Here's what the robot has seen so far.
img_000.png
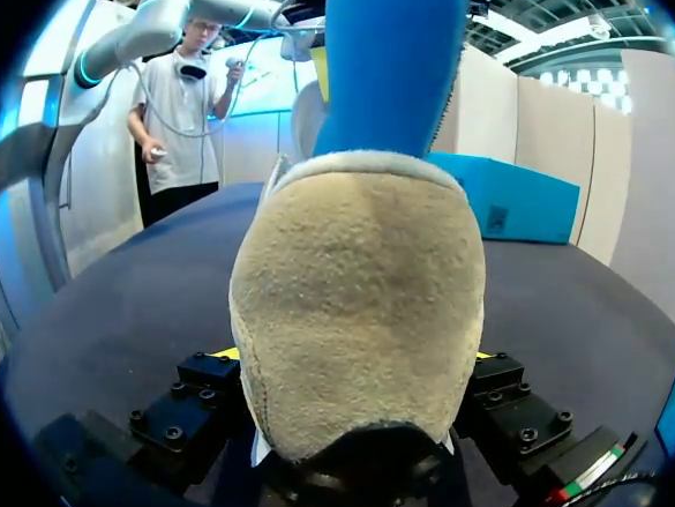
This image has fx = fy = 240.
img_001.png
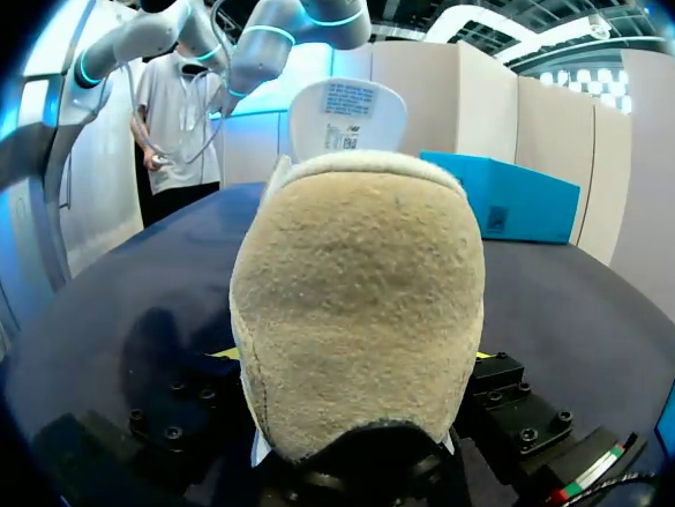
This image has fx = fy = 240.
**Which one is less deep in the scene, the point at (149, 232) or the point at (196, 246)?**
the point at (196, 246)

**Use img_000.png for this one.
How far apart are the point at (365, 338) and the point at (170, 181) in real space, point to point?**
44.2 inches

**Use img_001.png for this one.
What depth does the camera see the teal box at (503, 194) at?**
13.3 inches

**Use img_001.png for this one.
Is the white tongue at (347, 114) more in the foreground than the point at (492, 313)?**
yes

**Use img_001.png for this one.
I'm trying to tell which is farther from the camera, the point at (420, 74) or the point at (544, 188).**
the point at (420, 74)

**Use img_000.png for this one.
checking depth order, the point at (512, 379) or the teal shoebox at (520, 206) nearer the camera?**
the point at (512, 379)

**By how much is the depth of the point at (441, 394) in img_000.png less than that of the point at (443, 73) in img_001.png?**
47.8 inches

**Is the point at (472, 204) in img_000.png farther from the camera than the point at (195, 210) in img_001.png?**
no

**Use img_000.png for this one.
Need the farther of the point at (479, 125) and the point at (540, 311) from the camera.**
the point at (479, 125)

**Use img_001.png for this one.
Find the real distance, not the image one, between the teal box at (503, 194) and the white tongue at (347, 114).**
13.5 inches

